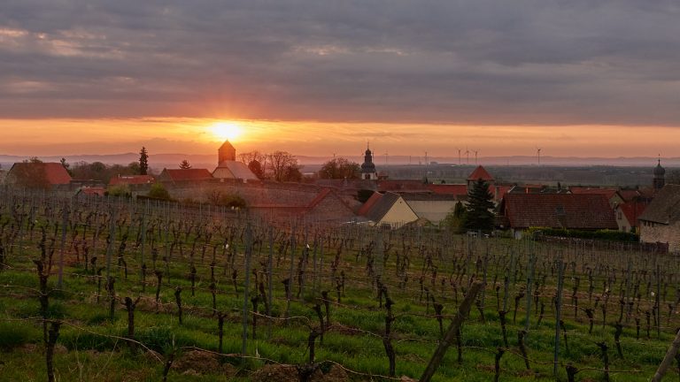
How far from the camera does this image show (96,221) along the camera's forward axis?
28344 millimetres

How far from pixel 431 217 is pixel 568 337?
54.5 m

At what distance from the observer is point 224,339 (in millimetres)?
9531

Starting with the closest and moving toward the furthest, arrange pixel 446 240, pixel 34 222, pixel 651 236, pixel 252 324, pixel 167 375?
1. pixel 167 375
2. pixel 252 324
3. pixel 34 222
4. pixel 446 240
5. pixel 651 236

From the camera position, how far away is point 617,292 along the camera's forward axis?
1067 inches

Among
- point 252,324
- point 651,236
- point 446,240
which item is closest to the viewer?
point 252,324

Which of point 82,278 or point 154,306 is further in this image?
point 82,278

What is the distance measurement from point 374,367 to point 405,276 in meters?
11.1

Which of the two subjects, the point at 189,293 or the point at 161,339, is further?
the point at 189,293

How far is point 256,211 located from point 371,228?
642 inches

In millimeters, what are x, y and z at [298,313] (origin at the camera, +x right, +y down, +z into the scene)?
(-852, 2537, 13430)

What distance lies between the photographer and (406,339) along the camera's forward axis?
37.6 feet

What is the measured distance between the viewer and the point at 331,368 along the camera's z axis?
8.33 metres

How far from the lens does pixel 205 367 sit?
8211 millimetres

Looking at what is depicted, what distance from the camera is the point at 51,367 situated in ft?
22.6

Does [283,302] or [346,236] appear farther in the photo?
[346,236]

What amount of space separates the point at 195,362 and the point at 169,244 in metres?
20.2

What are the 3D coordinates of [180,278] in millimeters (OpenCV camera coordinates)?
(-4424, 2439, 17969)

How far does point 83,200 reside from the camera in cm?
4319

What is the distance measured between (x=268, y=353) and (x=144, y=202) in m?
42.2

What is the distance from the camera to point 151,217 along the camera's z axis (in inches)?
1375

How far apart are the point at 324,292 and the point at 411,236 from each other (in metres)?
27.6

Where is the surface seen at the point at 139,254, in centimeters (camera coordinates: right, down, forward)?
(-700, 221, 2264)
